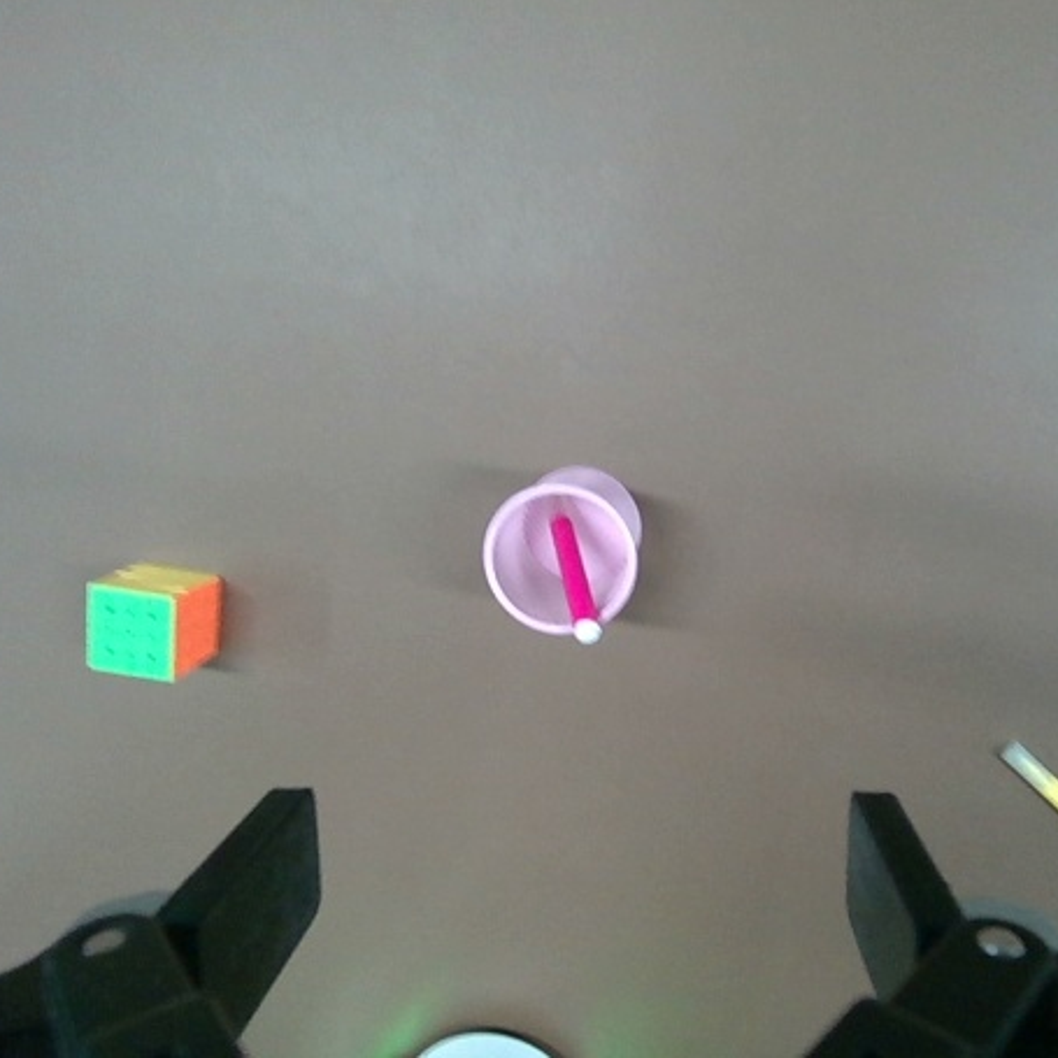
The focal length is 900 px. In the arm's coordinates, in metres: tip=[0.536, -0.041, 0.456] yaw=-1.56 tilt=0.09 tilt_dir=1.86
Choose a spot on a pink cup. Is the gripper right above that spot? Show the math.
Pink cup: at (524, 570)
Where the gripper would land: (685, 524)
Offset right in the image ≈ -0.103 m
Offset up in the image ≈ -0.025 m
Image right, in the arm's axes = (cos(yaw), sin(yaw)) = (cos(-1.56), sin(-1.56)) = (0.011, -1.000)
Image up, in the arm's axes = (-sin(yaw), cos(yaw)) = (1.000, 0.011)
Move = offset right × image right + offset up × image up = -0.103 × (0.011, -1.000) + (-0.025) × (1.000, 0.011) = (-0.026, 0.103) m
Target = tip + move = (0.536, -0.041) + (-0.026, 0.103) = (0.510, 0.062) m
Distance to move = √((-0.026)² + 0.103²) = 0.106 m
Lined up (within 0.02 m)? 0.106 ≥ 0.02, so no
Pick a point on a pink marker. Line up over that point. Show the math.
Pink marker: at (570, 559)
Where the gripper would land: (685, 524)
Offset right in the image ≈ -0.066 m
Offset up in the image ≈ -0.010 m
Image right, in the arm's axes = (cos(yaw), sin(yaw)) = (cos(-1.56), sin(-1.56)) = (0.011, -1.000)
Image up, in the arm's axes = (-sin(yaw), cos(yaw)) = (1.000, 0.011)
Move = offset right × image right + offset up × image up = -0.066 × (0.011, -1.000) + (-0.010) × (1.000, 0.011) = (-0.011, 0.066) m
Target = tip + move = (0.536, -0.041) + (-0.011, 0.066) = (0.525, 0.025) m
Distance to move = √((-0.011)² + 0.066²) = 0.067 m
Already lined up (within 0.02 m)? 0.067 ≥ 0.02, so no
